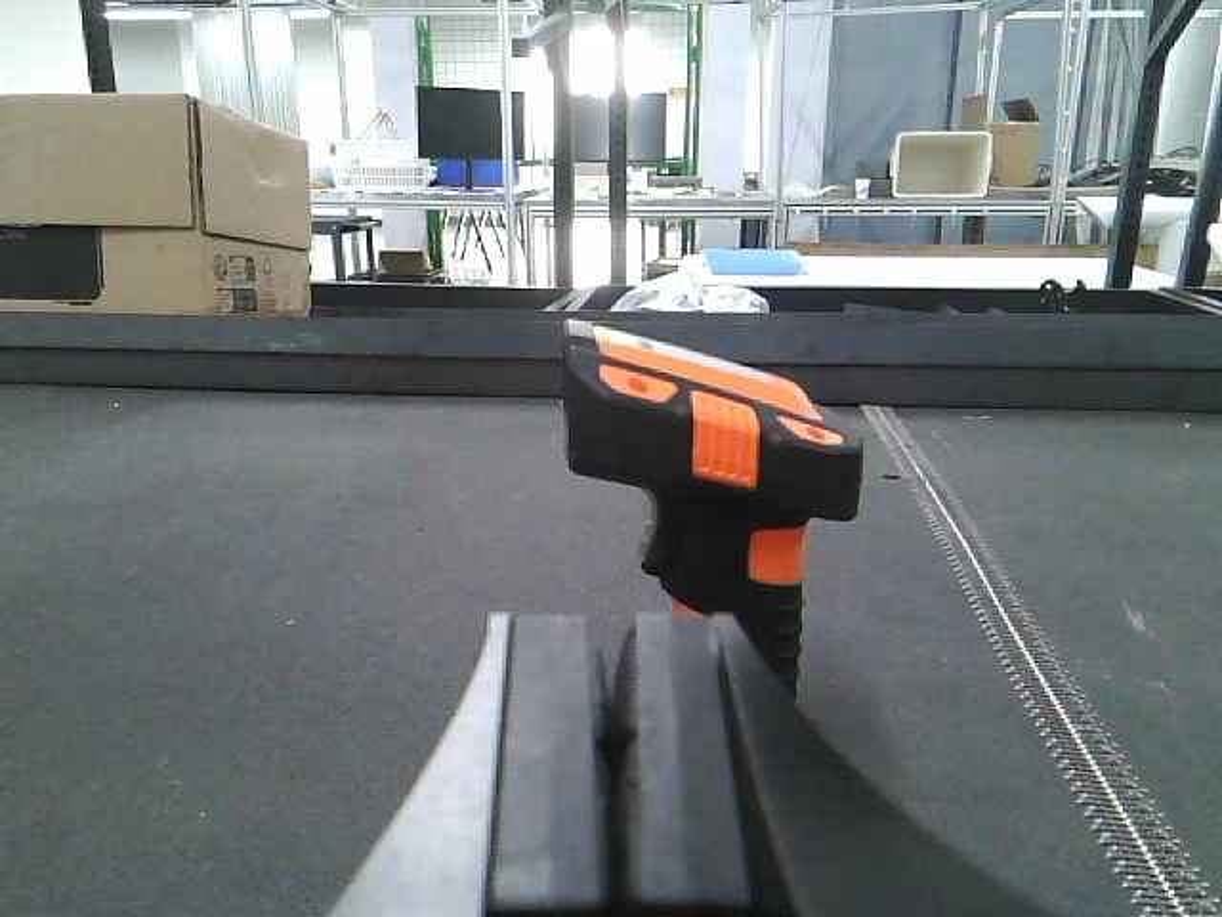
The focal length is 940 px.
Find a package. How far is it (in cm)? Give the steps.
Pixel: (149, 201)
Opposite edges: (155, 94), (155, 312)
Span in pixels = 312 - 94 = 218 px
True span: about 21.7 cm
Distance from the camera = focal length * true span / span in pixels = 940 * 21.7 / 218 = 93.6 cm
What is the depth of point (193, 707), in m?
0.43
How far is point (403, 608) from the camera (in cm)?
51.9
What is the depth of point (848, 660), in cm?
46.3
